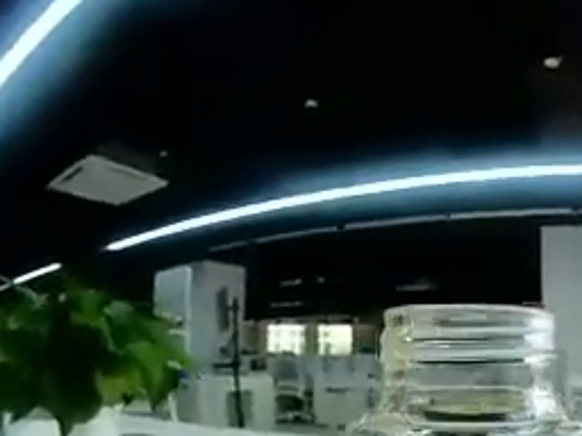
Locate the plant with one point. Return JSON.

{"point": [64, 391]}

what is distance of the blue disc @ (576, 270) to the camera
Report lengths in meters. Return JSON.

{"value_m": null}

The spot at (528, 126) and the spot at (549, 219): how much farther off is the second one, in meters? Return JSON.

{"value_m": 1.22}

